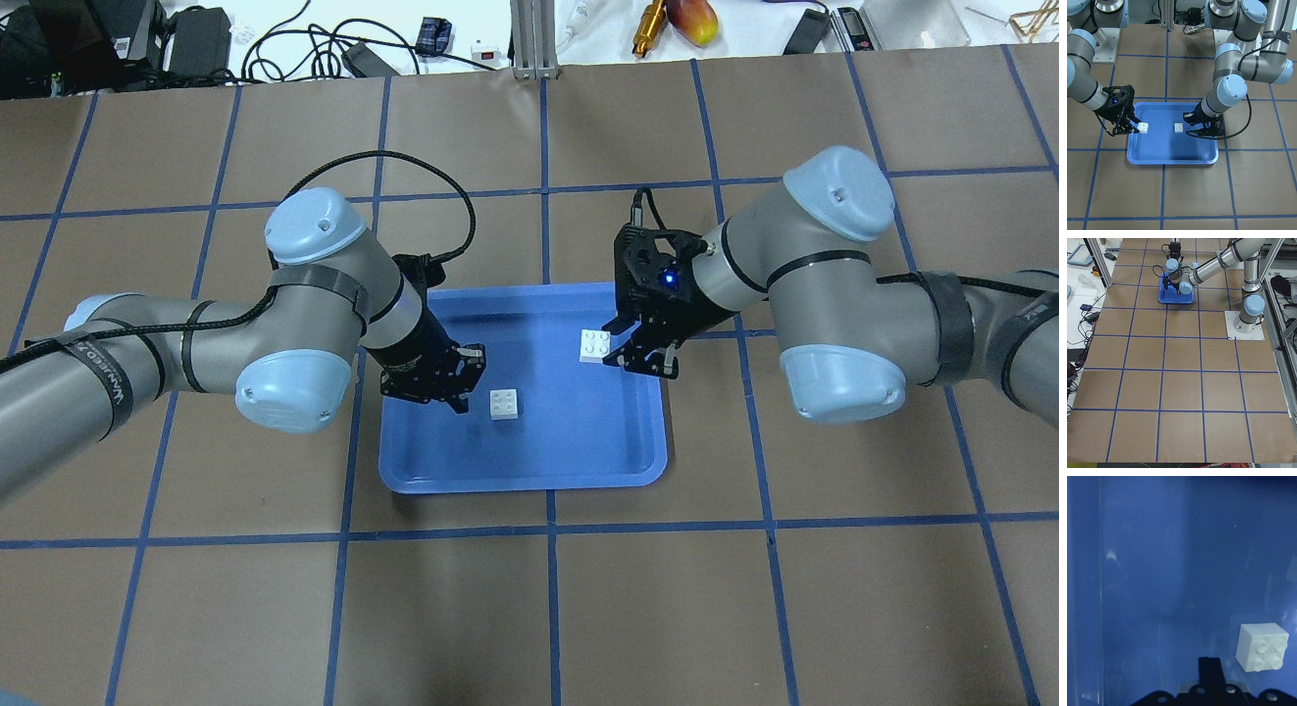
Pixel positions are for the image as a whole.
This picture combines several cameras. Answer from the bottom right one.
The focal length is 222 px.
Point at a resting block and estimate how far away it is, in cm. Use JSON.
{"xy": [1262, 645], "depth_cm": 16.8}
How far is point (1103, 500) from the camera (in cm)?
13.1
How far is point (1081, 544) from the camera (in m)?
0.12
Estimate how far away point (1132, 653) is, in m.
0.17
